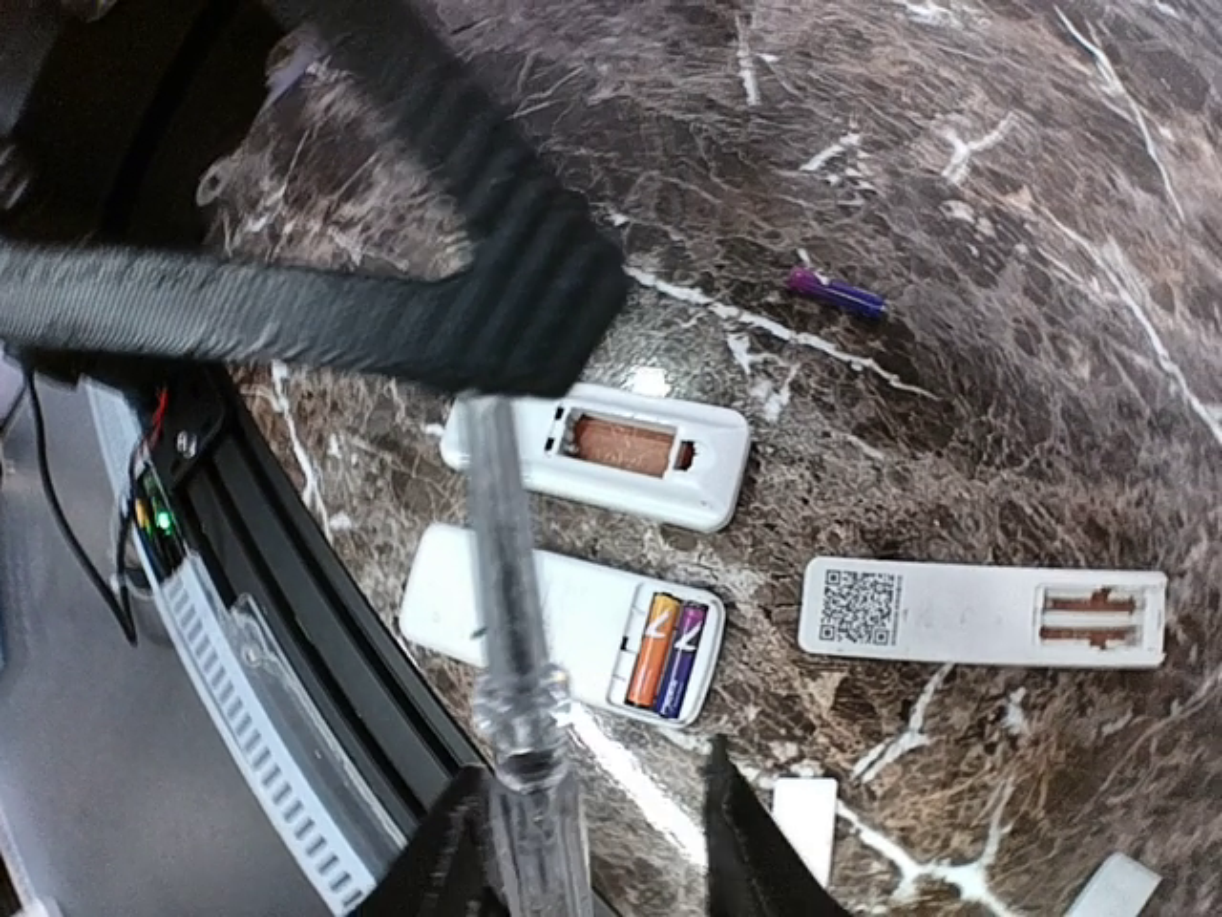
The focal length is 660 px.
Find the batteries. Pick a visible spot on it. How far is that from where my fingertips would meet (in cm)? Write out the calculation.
Where the fingertips would meet: pixel (595, 791), depth ≈ 9.4 cm
Batteries: pixel (663, 656), depth ≈ 23.8 cm
Forward = object depth - fingertip depth = 23.8 - 9.4 = 14.4 cm
Right of the fingertips ≈ 2.6 cm
Down from the fingertips ≈ 2.2 cm
Distance = sqrt(forward^2 + right^2 + down^2) = sqrt(14.4^2 + 2.6^2 + 2.2^2) = 14.8 cm
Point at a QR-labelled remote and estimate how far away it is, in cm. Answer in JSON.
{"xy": [984, 616], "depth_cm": 20.0}
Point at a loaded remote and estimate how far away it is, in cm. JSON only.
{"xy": [573, 612], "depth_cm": 24.9}
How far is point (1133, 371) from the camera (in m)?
0.219
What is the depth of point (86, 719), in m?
0.336
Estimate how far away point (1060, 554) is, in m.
0.213
